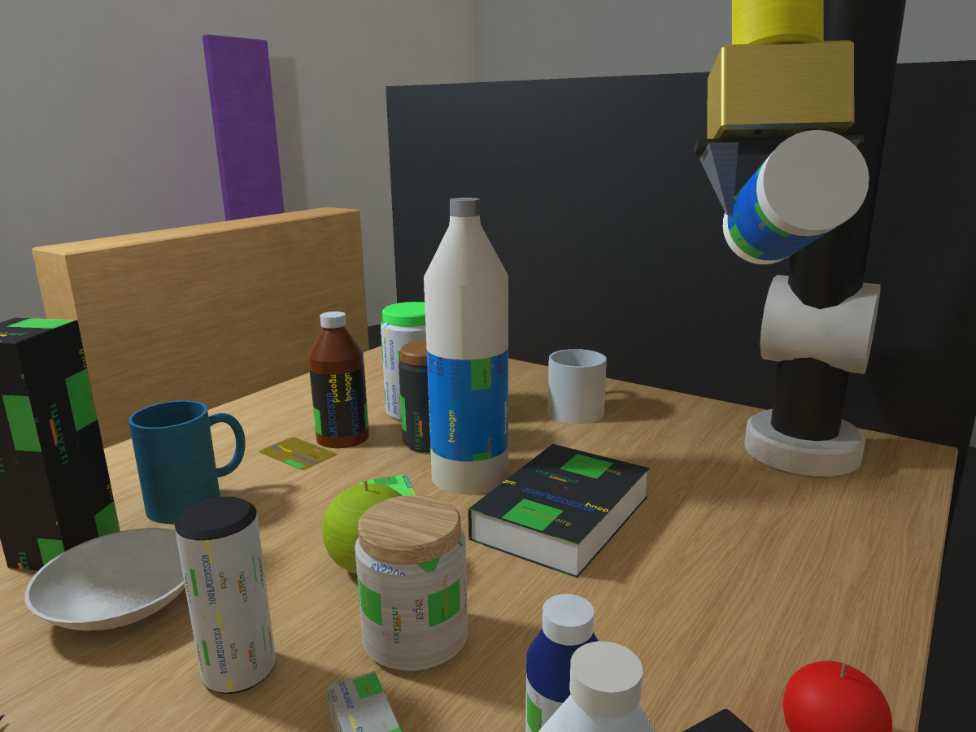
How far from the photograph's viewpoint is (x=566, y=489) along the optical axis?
28.45 inches

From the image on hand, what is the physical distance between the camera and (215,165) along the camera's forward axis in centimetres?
358.6

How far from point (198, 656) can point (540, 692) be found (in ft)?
0.826

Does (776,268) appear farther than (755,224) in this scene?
Yes

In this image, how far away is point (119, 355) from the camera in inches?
60.58

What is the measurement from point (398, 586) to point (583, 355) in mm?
568

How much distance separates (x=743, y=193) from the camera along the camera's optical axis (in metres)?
0.455

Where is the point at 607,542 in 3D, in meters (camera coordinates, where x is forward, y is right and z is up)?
(0.693, 0.115, -0.169)

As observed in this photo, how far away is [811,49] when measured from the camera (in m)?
0.457

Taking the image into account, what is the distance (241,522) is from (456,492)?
1.092ft

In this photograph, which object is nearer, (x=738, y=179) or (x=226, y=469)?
(x=226, y=469)

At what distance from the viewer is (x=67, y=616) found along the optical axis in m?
0.587

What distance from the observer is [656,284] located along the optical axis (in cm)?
104.5

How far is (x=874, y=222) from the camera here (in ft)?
2.844

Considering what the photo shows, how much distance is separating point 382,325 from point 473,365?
252 millimetres

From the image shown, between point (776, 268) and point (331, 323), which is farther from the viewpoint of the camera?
point (776, 268)

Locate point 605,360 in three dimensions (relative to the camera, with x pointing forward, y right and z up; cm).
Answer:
(96.2, 15.7, 0.7)
